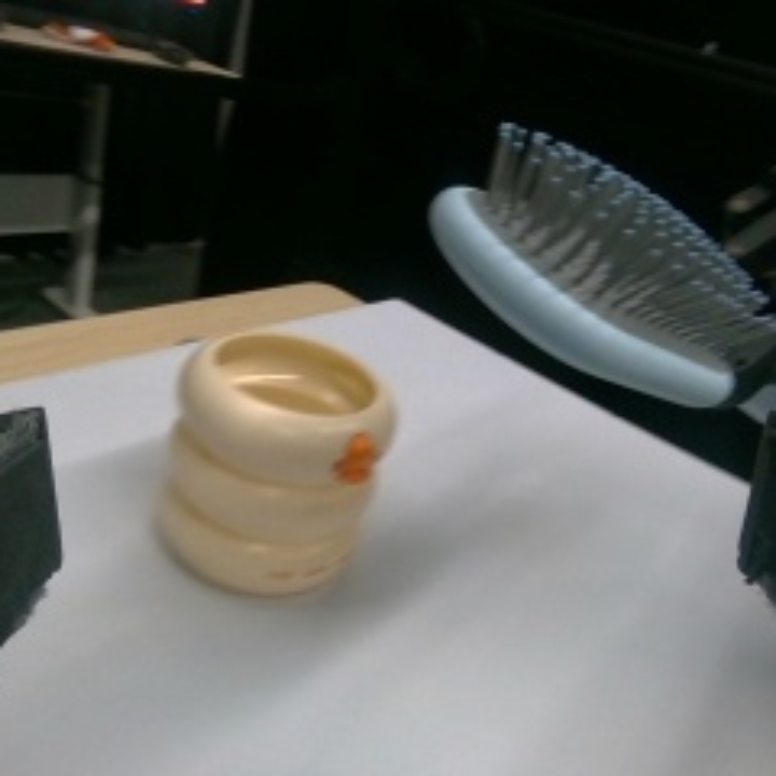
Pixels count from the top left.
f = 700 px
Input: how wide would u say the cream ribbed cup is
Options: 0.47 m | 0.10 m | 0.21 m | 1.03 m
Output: 0.10 m
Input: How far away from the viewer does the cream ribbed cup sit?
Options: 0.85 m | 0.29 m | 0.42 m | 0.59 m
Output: 0.29 m
